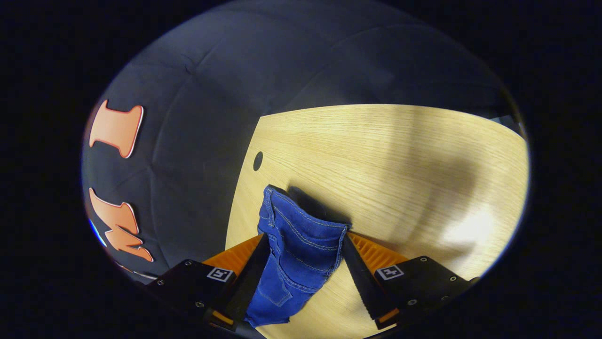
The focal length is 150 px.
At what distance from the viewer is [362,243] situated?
0.346ft

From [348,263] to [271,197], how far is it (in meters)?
0.12

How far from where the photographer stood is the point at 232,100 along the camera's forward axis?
37.6 cm

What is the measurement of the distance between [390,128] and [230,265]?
0.596 feet

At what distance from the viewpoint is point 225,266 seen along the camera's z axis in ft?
0.24

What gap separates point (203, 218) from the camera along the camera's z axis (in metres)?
0.44

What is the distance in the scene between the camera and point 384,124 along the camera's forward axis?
0.12 meters

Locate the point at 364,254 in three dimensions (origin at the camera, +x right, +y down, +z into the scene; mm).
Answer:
(46, 68, 90)

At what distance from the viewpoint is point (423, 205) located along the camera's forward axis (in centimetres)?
8.3

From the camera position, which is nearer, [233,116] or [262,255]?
[262,255]

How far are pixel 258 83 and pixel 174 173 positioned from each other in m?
0.41

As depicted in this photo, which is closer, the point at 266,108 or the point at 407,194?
the point at 407,194

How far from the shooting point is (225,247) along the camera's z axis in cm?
51.0

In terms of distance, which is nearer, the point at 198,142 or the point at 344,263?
the point at 344,263

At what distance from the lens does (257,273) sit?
0.307 feet

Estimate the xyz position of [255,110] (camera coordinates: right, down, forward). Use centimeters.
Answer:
(-15.2, -23.2, 43.6)

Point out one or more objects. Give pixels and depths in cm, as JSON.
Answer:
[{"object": "blue denim jeans", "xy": [301, 245], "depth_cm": 13.8}, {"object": "light wooden desk", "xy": [400, 160], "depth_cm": 10.6}]

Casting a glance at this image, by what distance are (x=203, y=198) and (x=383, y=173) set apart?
51.1cm
